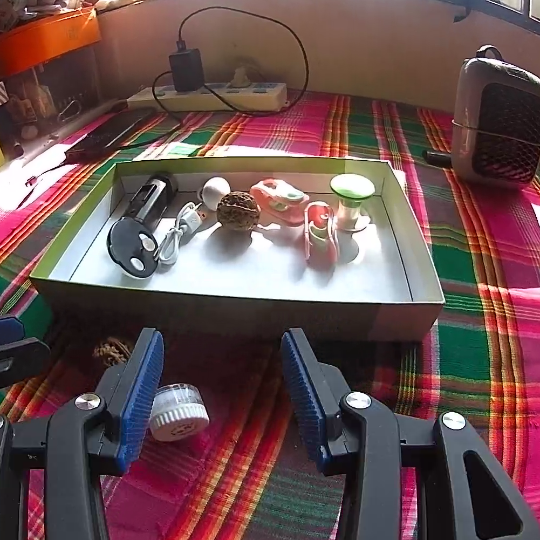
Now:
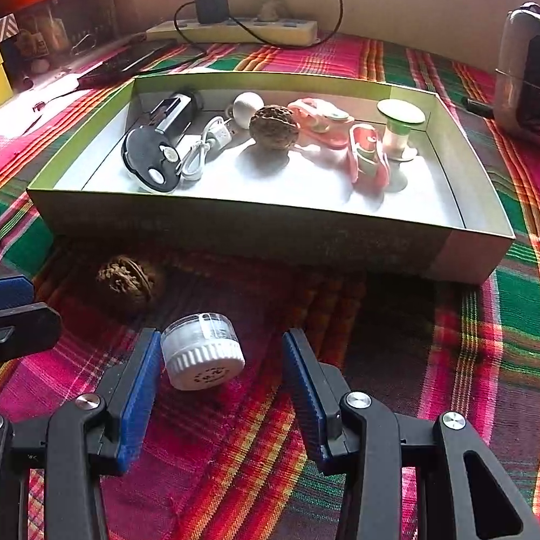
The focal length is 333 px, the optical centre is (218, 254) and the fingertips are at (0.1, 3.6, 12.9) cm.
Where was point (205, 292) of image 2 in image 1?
[177, 368]
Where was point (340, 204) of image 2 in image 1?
[292, 284]
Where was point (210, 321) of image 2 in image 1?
[180, 390]
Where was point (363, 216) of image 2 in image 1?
[302, 301]
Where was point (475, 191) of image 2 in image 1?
[416, 259]
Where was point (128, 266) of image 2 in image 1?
[117, 346]
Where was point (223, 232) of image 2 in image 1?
[193, 314]
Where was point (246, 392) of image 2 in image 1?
[213, 441]
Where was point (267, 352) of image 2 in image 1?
[228, 413]
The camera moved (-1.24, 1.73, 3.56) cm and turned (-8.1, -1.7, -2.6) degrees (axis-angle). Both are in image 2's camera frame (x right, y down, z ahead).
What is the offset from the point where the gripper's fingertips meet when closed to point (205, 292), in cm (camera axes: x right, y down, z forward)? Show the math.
In image 1: (177, 368)
Lens distortion: small
Corrected for the turn = (177, 368) rotated by (8.1, 1.7, 2.6) degrees = (184, 316)
Parallax in y = 316 - 292 = 24 px
Pixels from centre = 316 - 254 = 62 px
Depth = (focal length * move down - pixels from centre * move ahead) / parallax = (333 * 1.73 - 62 * 3.56) / 24 = (576.09 - 220.72) / 24 = 355.37 / 24 = 14.8 cm
Right of the camera = (x - centre x) * depth / focal length = (205 - 218) * 14.8 / 333 = -0.6 cm
Down from the camera = (y - centre y) * depth / focal length = (292 - 254) * 14.8 / 333 = 1.7 cm
Offset = (right, down, depth) - fingertips = (-0.6, 1.7, 14.8) - (0.1, 3.6, 12.9) = (-0.7, -1.9, 1.9) cm
Is that point where the fingertips would close? no
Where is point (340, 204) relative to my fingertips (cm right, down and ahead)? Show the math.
In image 1: (292, 284)
Lens distortion: too large to triangulate
Depth ≈ 17.3 cm
Right of the camera ≈ 6.7 cm
Down from the camera ≈ -2.8 cm
Offset = (right, down, depth) - fingertips = (6.7, -2.8, 17.3) - (0.1, 3.6, 12.9) = (6.6, -6.4, 4.4) cm
Is that point where the fingertips would close? no
